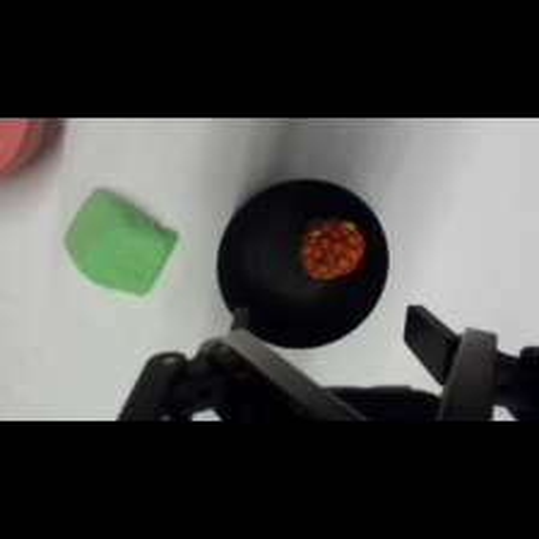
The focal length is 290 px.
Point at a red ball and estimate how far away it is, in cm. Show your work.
Pixel: (333, 249)
Edges: (299, 249), (364, 249)
Size in pixels = 364 - 299 = 65 px
True size ~ 6.8 cm
Depth = focal length * true size / size in pixels = 290 * 6.8 / 65 = 30.3 cm
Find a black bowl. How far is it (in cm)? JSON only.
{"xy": [258, 301], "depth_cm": 33.8}
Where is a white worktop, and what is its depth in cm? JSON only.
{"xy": [482, 193], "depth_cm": 35.5}
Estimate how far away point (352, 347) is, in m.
0.39
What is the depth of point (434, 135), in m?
0.33
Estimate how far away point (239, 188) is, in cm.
32.4
